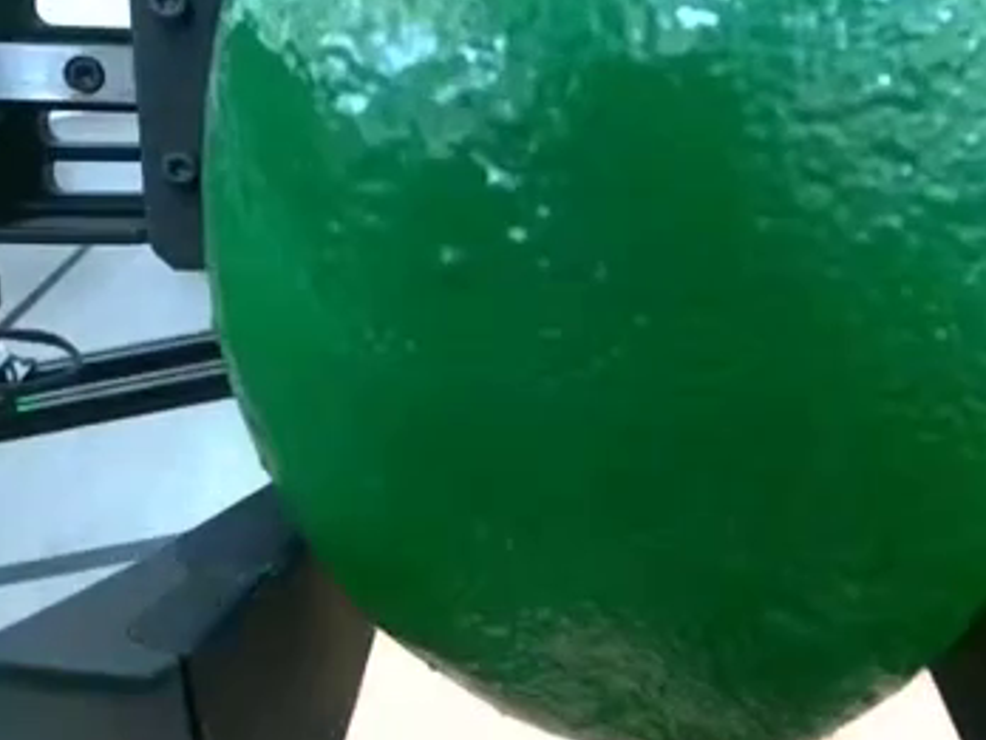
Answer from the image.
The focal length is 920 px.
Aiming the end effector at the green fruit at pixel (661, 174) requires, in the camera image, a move up.
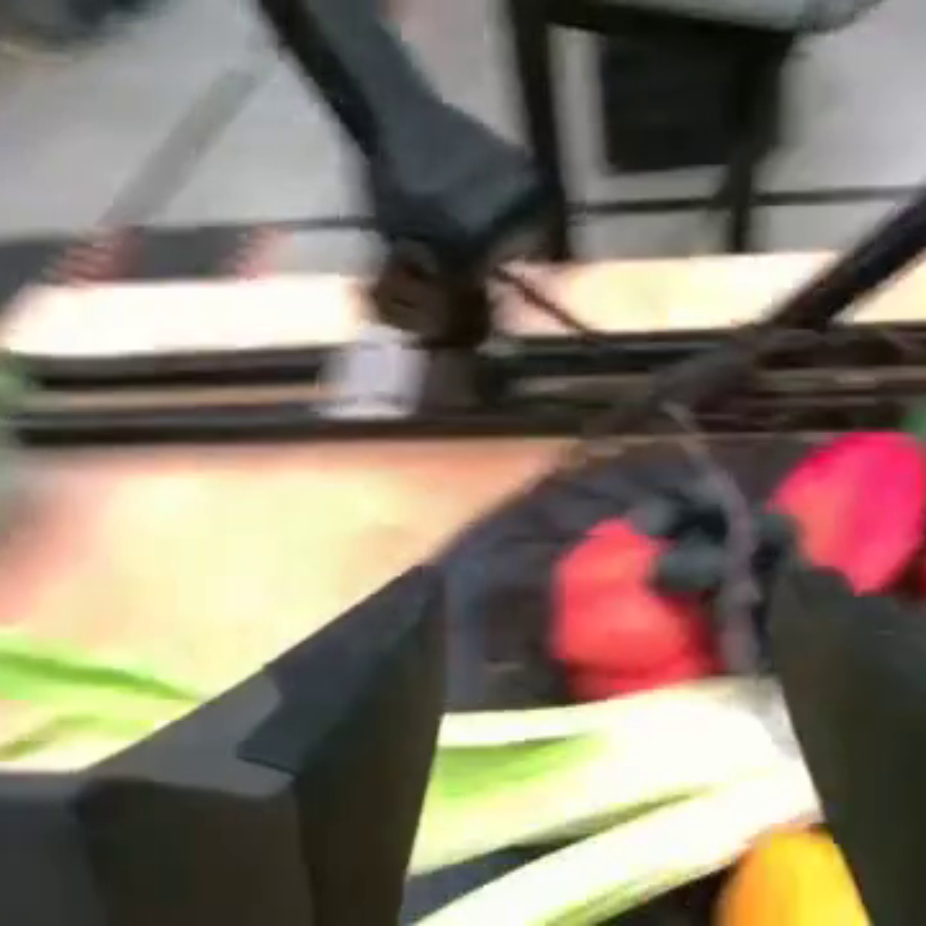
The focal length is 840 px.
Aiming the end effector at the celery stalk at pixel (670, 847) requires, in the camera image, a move down.
